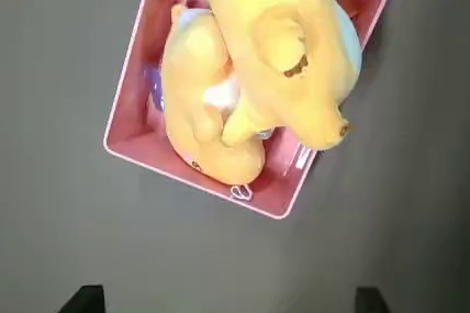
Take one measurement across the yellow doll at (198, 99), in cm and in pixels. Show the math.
Real size ≈ 19.4 cm
Opposite edges: (171, 26), (231, 184)
Size in the image = √((231 − 171)² + (184 − 26)²) = 169 px
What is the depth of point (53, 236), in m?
0.675
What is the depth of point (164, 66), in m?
0.473
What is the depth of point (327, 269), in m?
0.644
